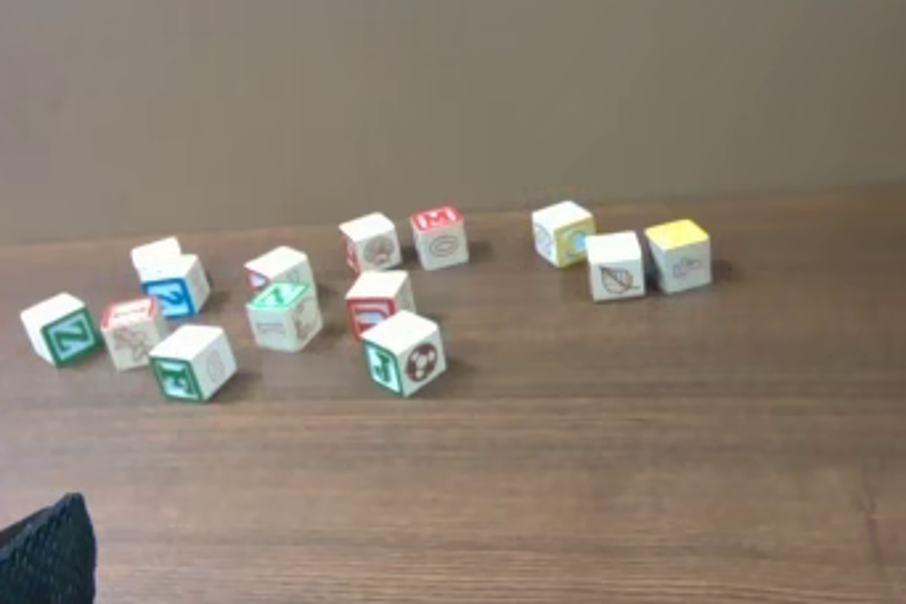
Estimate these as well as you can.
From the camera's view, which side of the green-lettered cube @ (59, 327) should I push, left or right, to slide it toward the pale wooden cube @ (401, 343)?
Left.
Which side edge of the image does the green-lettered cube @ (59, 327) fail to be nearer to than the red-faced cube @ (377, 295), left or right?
Right.
